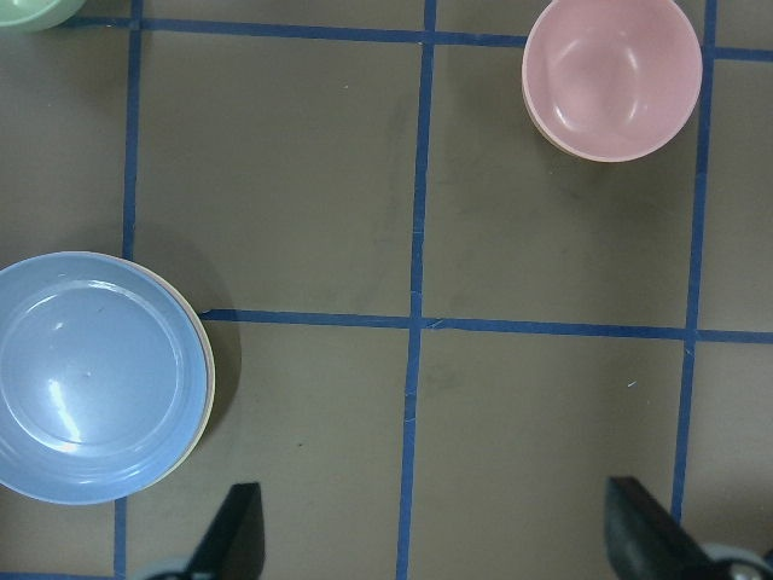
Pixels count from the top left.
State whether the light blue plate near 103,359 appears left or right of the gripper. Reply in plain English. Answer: To grasp the light blue plate near 103,359, the jaws have to slide left.
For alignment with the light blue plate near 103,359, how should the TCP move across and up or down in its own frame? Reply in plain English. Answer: To line the gripper up with the light blue plate near 103,359 in its own frame, it should move 9.9 inches to the left and 1.4 inches down.
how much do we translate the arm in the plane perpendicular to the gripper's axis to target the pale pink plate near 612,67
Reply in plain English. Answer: The planar move that aligns the end effector with the pale pink plate near 612,67 is 6.8 inches to the right and 8.1 inches up.
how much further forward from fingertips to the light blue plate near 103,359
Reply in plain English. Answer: Counting only the direction the gripper points, the light blue plate near 103,359 is ahead of the jaw tips by 12.1 inches.
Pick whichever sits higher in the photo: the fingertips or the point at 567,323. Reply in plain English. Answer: In the photo, the point at 567,323 appears higher than the fingertips.
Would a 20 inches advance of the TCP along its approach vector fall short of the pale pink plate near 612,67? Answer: no
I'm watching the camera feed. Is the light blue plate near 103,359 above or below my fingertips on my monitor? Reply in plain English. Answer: The light blue plate near 103,359 appears above the fingertips in the picture.
